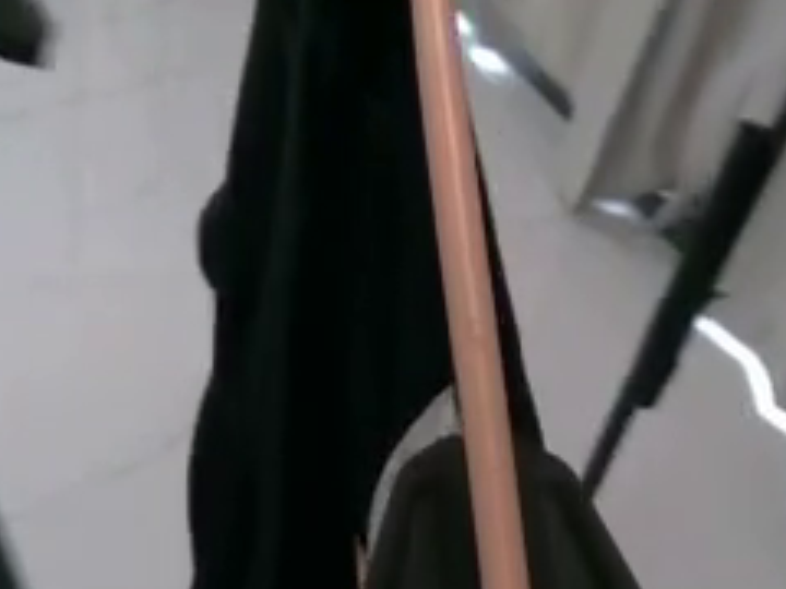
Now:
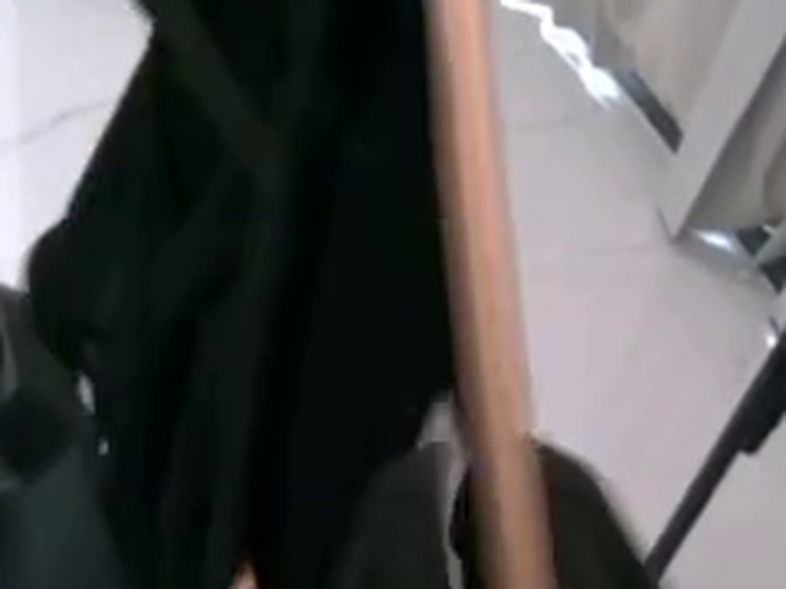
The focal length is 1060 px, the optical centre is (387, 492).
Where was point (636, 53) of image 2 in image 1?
[523, 31]
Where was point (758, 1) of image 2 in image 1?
out of view
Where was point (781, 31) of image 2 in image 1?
out of view
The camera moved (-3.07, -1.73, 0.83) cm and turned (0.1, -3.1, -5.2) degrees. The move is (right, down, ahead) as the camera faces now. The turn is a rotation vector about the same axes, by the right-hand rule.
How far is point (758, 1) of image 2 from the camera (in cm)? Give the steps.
In image 1: out of view, so can't triangulate
Depth ≈ 185.3 cm
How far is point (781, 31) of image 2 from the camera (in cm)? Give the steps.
In image 1: out of view, so can't triangulate
Depth ≈ 181.5 cm
